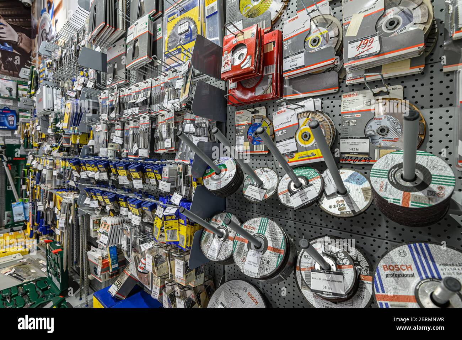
Input: How wide is the disc with orange stripe at pixel column 359, row 288 from the gripper's point of view (centimeters)?
Output: Maybe 16.7 cm.
Input: Find the true width of the bosch cutting disc at pixel column 414, row 193. Report lengths in centimeters.
Output: It's about 13.7 cm across.
Input: what depth is the metal peg rod at pixel column 327, row 155 at
Report lengths in centimeters.
Output: It's about 49.8 cm away.
Input: Would the metal peg rod at pixel column 327, row 155 make it through a 0.7 cm-wide passage? Return a boolean.
Output: false
Input: Could you check which is nearer to the camera, the handwritten price sign at pixel column 364, row 47 or the bosch cutting disc at pixel column 414, row 193?
Output: Should be the bosch cutting disc.
